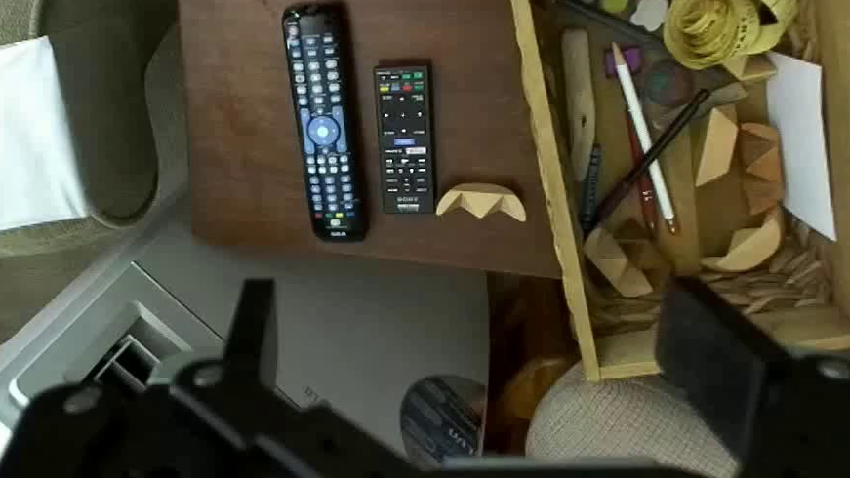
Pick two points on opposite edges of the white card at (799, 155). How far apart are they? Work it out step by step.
True size ≈ 12.7 cm
Endpoints: (791, 58), (806, 223)
Size in pixels = sqrt((806 - 791)^2 + (223 - 58)^2) = 166 px
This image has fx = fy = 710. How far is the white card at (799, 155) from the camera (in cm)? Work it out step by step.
Distance from the camera = focal length * true size / size in pixels = 710 * 12.7 / 166 = 54.3 cm
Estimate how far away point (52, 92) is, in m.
0.562
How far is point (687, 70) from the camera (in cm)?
54.7
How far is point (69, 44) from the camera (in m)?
0.577
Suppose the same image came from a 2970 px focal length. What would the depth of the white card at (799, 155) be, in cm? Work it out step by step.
Distance from the camera = focal length * true size / size in pixels = 2970 * 12.7 / 166 = 227.2 cm
